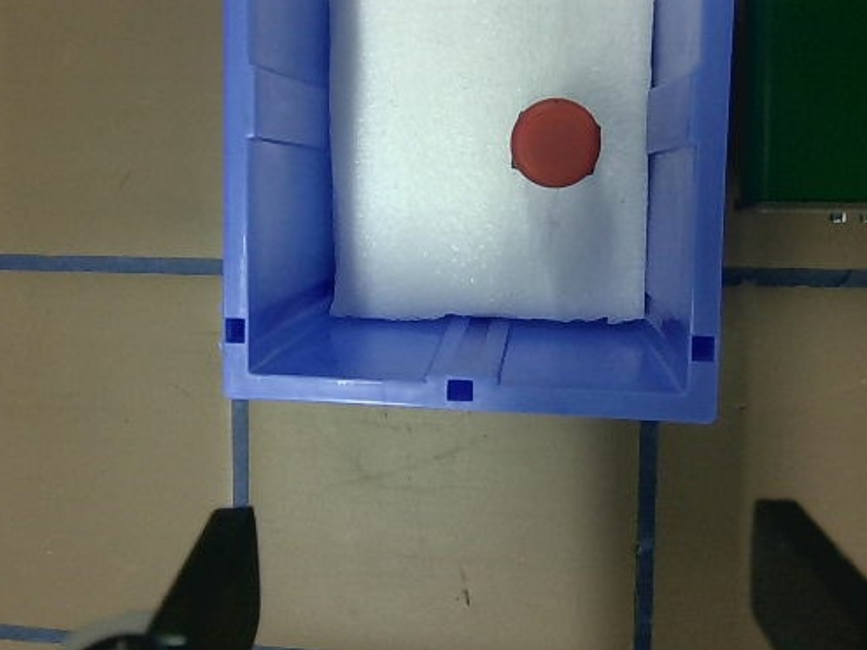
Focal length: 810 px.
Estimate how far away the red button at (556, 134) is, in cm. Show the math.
Actual size ≈ 3.7 cm
Endpoints: (556, 98), (556, 186)
Apparent size = 186 − 98 = 88 px
Distance = focal length × actual size ÷ apparent size = 810 × 3.7 ÷ 88 = 34.1 cm
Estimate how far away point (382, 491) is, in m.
0.479
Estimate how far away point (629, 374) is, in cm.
34.6
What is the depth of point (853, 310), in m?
0.442
